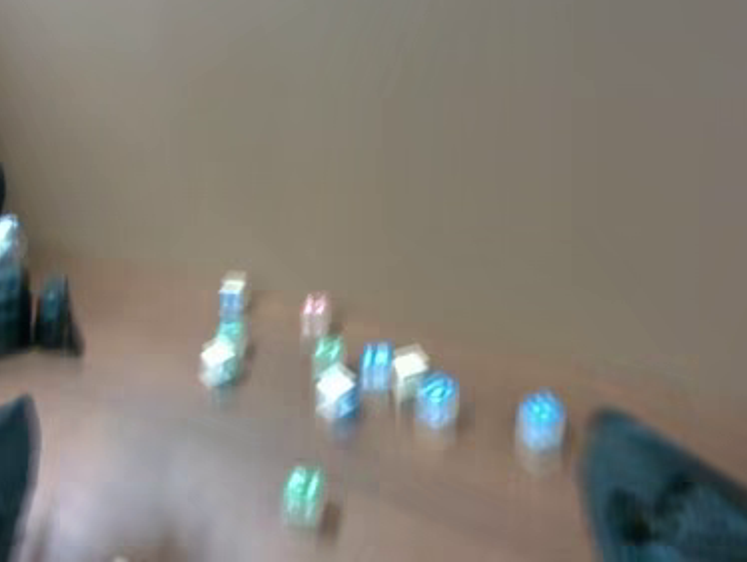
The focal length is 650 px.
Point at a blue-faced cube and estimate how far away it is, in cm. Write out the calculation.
Pixel: (376, 359)
Opposite edges: (376, 343), (376, 393)
Apparent span = 393 - 343 = 50 px
Real span ≈ 5.1 cm
Depth = focal length × real span / apparent span = 650 × 5.1 / 50 = 66.3 cm
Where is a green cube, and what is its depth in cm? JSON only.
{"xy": [304, 489], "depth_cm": 53.6}
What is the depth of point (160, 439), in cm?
65.0
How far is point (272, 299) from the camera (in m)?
0.864
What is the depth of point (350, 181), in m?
0.719
